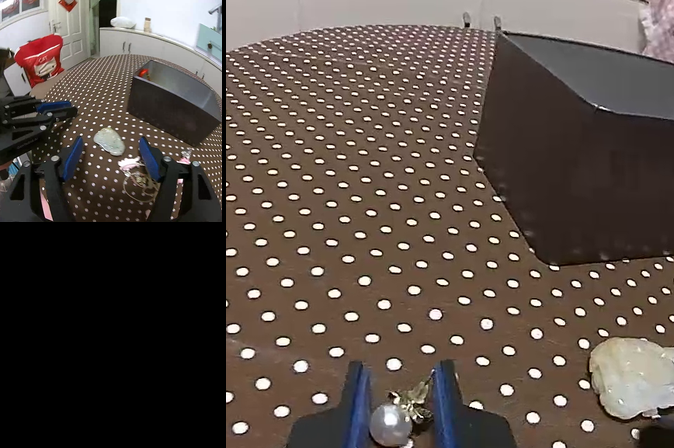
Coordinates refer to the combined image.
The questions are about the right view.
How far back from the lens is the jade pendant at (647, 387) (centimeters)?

13.5

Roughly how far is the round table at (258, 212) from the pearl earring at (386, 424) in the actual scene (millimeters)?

107

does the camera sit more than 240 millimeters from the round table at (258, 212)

no

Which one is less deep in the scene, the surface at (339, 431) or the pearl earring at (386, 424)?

surface at (339, 431)

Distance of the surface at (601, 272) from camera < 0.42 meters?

yes

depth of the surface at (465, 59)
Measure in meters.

0.390

